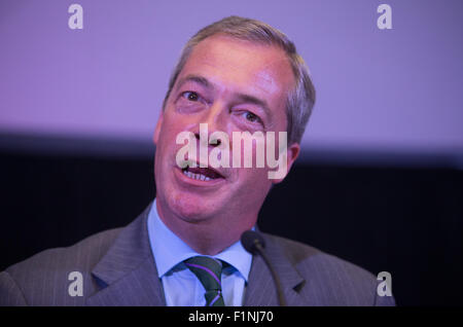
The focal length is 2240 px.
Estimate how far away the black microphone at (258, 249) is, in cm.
218.3
